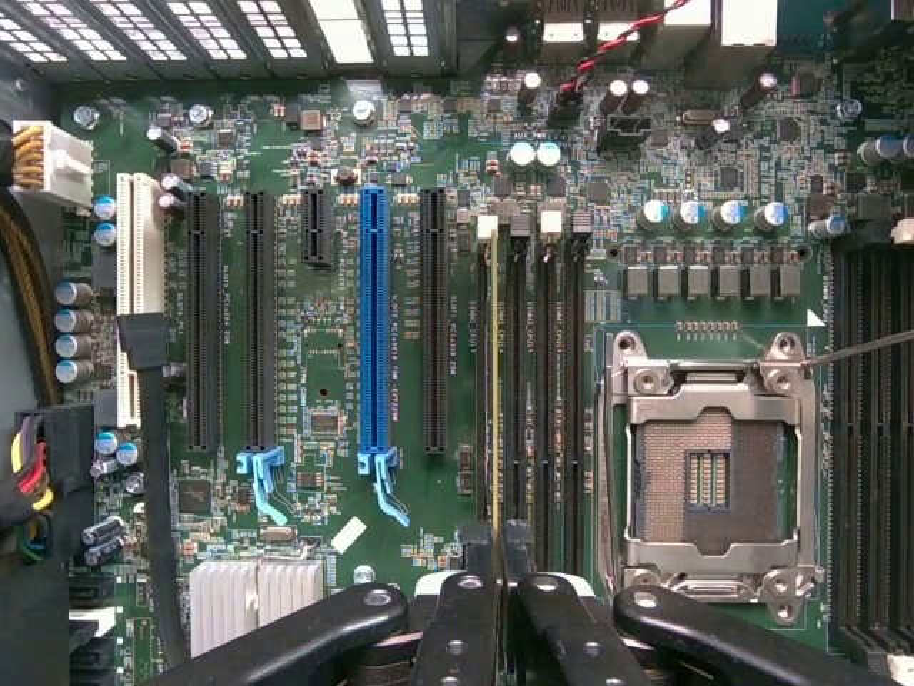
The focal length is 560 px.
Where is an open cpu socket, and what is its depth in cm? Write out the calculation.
Position in the image: (710, 479)
Endpoints: (711, 360), (720, 600)
Apparent span = √((720 − 711)² + (600 − 360)²) = 240 px
Real span ≈ 8.3 cm
Distance from the camera = focal length × real span / apparent span = 560 × 8.3 / 240 = 19.4 cm
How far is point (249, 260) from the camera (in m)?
0.20
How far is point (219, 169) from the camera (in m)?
0.20
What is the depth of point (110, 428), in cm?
20.1
